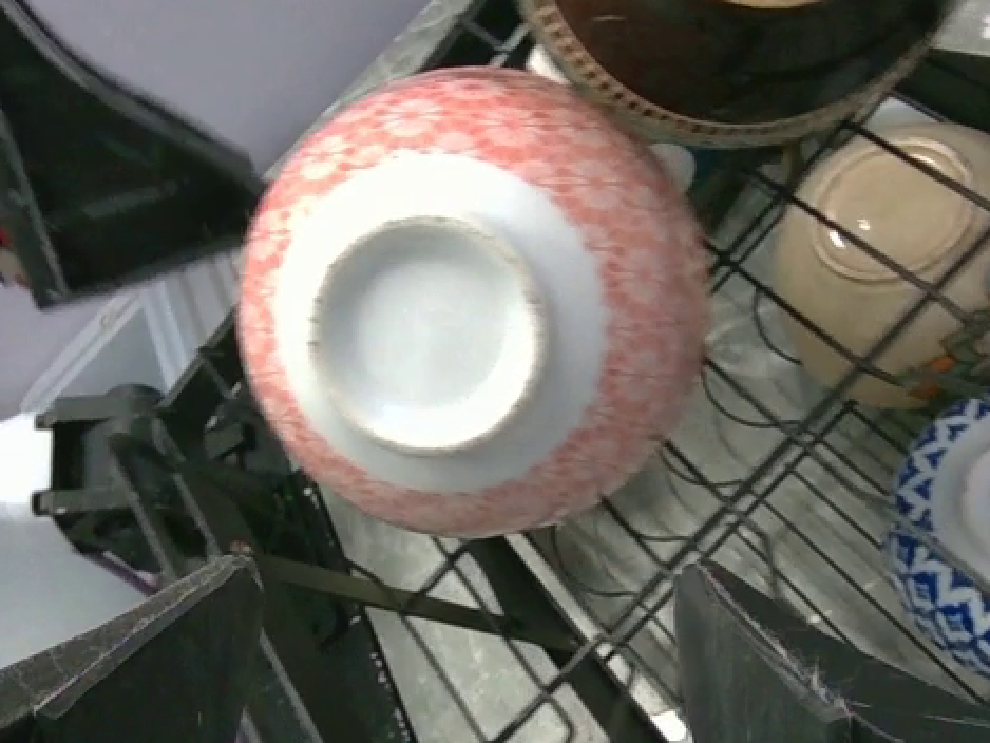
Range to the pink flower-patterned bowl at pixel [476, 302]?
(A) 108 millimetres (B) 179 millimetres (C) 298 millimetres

B

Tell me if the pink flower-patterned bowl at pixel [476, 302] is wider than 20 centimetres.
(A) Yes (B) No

B

